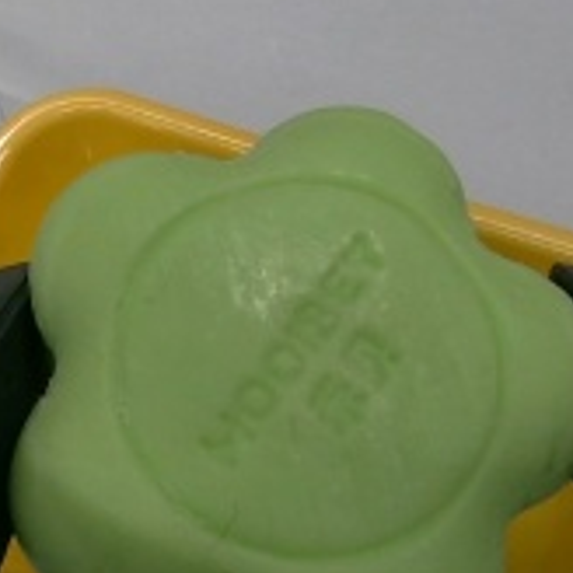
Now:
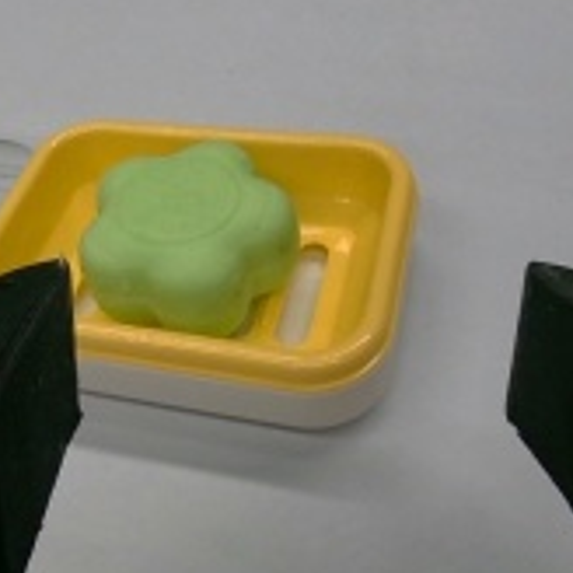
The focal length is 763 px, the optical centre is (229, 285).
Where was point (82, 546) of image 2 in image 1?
out of view
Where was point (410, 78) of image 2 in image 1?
out of view
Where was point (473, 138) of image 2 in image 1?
out of view
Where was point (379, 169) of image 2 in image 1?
out of view
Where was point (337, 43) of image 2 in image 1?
out of view
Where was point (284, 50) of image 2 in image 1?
out of view
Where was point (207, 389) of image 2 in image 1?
out of view
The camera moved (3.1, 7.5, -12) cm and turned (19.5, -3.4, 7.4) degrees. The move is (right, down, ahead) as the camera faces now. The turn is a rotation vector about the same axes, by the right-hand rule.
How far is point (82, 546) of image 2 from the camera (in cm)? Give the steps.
In image 1: out of view, so can't triangulate
Depth: about 20.7 cm
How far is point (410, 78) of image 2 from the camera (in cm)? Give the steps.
In image 1: out of view, so can't triangulate
Depth: about 32.0 cm
